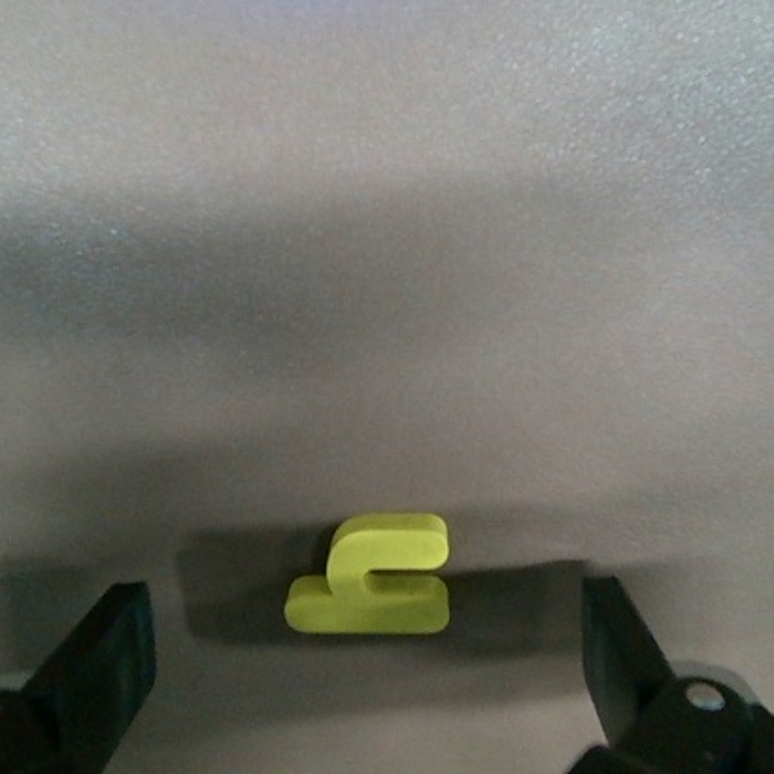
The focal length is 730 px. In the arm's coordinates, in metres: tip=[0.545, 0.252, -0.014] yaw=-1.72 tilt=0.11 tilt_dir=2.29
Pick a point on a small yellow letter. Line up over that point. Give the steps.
Small yellow letter: at (370, 576)
Where the gripper would land: (369, 589)
Error right in the image ~ 0.002 m
Error up in the image ~ 0.011 m
Image right, in the arm's axes = (cos(yaw), sin(yaw)) = (cos(-1.72), sin(-1.72)) = (-0.149, -0.989)
Image up, in the arm's axes = (-sin(yaw), cos(yaw)) = (0.989, -0.149)
Move = error right * image right + error up * image up = 0.002 * (-0.149, -0.989) + 0.011 * (0.989, -0.149) = (0.011, -0.004) m
Target = tip + move = (0.545, 0.252) + (0.011, -0.004) = (0.556, 0.248) m
Distance to move = sqrt(0.011**2 + (-0.004)**2) = 0.012 m
Lined up already (within 0.02 m)? 0.012 < 0.02, so yes
